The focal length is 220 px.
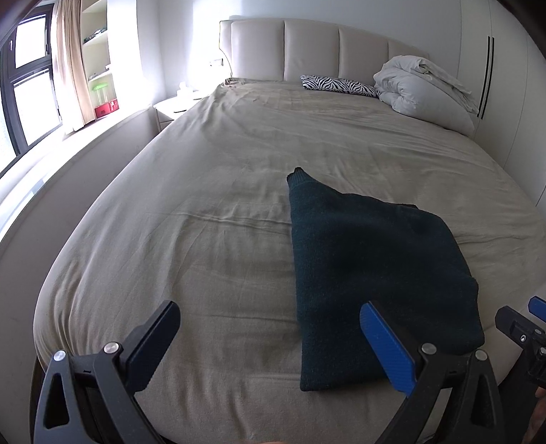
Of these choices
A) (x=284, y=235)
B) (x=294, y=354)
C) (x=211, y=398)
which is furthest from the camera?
(x=284, y=235)

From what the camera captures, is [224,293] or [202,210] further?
[202,210]

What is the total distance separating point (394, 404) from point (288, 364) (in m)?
0.11

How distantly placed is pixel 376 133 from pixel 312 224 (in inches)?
22.57

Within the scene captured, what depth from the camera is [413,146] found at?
564 mm

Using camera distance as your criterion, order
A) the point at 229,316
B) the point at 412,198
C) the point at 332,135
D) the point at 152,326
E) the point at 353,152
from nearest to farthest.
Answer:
1. the point at 152,326
2. the point at 229,316
3. the point at 412,198
4. the point at 353,152
5. the point at 332,135

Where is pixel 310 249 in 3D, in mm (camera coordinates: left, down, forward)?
(-32, 23, 181)

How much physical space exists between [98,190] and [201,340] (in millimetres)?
1213

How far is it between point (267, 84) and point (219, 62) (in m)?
0.55

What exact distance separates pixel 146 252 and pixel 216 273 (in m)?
0.10

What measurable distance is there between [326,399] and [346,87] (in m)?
1.56

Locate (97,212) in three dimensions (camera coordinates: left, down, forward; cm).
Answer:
(30.5, -2.2, 28.9)

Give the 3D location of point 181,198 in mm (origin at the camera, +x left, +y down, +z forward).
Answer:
(141, -38, 317)

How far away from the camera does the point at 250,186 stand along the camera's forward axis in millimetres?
336

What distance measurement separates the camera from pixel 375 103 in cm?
106.3

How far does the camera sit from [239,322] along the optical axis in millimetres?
181

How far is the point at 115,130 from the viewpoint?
1002mm

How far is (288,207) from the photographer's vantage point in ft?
0.98

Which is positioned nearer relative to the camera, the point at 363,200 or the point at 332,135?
the point at 363,200

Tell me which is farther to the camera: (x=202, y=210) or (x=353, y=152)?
(x=353, y=152)

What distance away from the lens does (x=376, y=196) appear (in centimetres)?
33.8

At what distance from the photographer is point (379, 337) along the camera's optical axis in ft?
0.25

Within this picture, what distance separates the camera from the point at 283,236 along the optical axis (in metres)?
0.26
